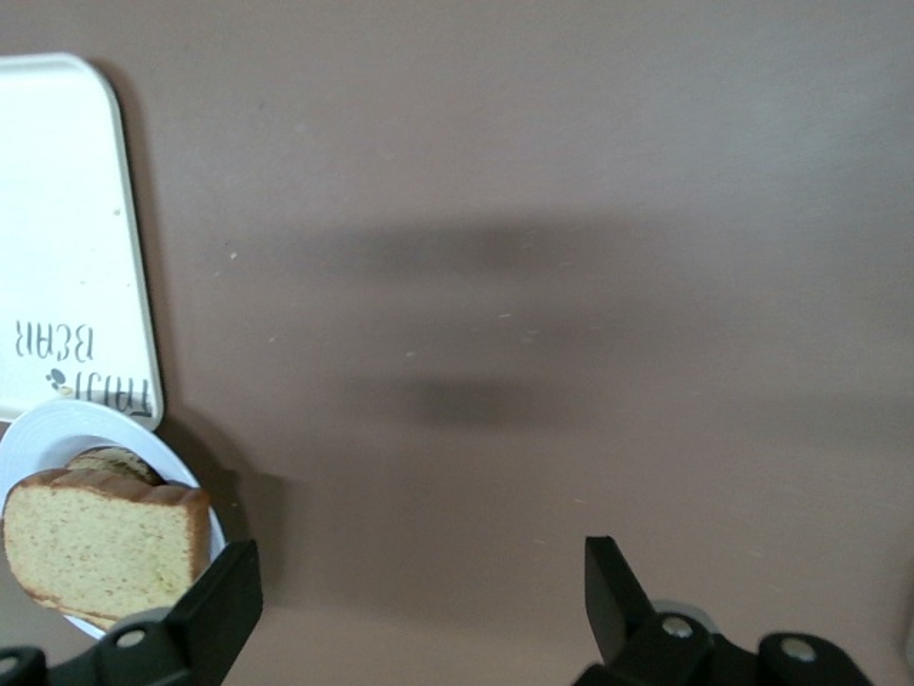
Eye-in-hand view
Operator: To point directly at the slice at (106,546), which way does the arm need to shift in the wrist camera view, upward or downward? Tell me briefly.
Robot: Go down.
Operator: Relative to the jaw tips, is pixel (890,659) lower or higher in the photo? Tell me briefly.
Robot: In the photo, pixel (890,659) appears lower than the jaw tips.
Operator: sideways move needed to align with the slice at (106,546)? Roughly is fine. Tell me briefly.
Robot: Approximately 227 mm to the left.
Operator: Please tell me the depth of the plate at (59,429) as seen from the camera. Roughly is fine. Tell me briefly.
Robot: The depth is 407 mm.
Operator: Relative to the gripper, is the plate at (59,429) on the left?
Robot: yes
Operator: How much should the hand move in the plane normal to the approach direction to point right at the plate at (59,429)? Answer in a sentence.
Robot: It's 285 mm to the left and 31 mm down in the gripper's frame.
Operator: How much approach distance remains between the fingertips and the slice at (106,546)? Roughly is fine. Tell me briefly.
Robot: 199 mm ahead.
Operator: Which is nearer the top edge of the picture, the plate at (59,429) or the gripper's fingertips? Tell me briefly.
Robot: The plate at (59,429) is nearer the top of the picture than the gripper's fingertips.
